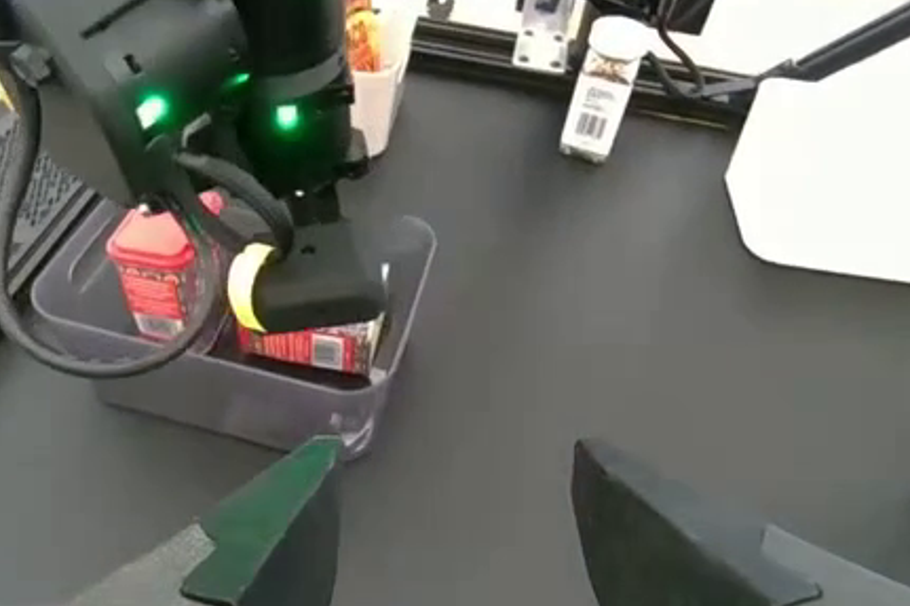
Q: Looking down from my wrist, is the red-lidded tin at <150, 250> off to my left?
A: yep
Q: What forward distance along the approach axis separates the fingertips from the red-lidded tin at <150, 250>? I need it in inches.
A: 10.7
